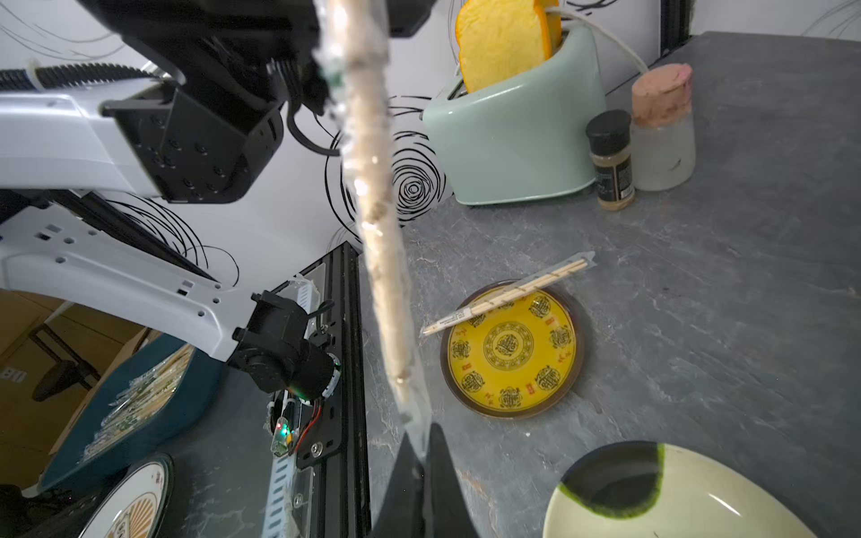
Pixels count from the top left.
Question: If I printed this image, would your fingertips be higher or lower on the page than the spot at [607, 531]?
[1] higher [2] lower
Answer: [1] higher

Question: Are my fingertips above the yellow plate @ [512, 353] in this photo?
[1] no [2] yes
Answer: [1] no

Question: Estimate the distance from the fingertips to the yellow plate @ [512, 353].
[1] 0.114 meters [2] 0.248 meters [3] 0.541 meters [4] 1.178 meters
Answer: [2] 0.248 meters

